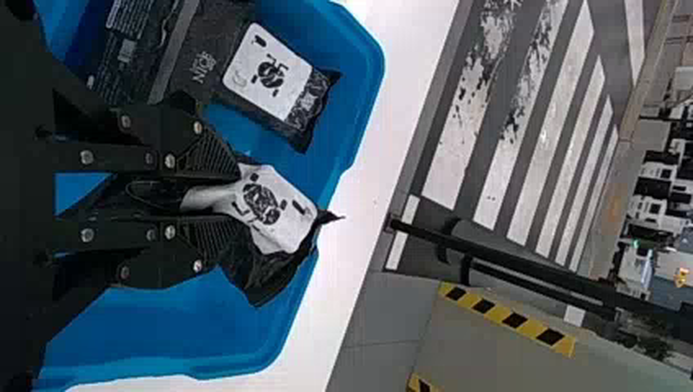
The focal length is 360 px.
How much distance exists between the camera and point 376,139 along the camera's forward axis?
0.48m

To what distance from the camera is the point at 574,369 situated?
1771 mm

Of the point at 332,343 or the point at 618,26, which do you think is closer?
the point at 332,343

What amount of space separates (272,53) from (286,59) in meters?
0.01

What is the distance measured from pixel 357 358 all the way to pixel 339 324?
4.988ft

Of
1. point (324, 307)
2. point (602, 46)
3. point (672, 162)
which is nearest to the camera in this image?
point (324, 307)

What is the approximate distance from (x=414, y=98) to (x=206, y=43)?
33.2 centimetres

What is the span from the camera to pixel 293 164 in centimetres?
36.5

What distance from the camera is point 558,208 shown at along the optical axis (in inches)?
156.89

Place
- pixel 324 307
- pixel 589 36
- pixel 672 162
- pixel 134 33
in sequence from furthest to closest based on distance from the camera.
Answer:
pixel 672 162 > pixel 589 36 > pixel 324 307 > pixel 134 33

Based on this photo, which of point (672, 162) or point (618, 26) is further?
point (672, 162)

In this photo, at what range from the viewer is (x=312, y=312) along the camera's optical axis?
1.520 ft

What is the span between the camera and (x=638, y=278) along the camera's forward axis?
24.447 ft

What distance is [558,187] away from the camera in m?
3.79

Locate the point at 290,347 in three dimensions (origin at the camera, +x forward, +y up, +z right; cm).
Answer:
(44.8, -19.4, -7.9)

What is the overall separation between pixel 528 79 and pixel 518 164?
0.66 meters

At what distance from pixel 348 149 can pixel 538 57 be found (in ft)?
9.54

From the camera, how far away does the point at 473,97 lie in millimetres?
2119

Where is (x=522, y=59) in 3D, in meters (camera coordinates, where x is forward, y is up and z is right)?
(2.475, 0.948, 1.194)

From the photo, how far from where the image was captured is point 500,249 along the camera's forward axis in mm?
3001

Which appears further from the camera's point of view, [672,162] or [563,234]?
[672,162]

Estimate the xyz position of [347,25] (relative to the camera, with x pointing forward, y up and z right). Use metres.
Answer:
(0.311, 0.149, -0.004)

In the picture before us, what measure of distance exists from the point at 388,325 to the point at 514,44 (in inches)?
77.82
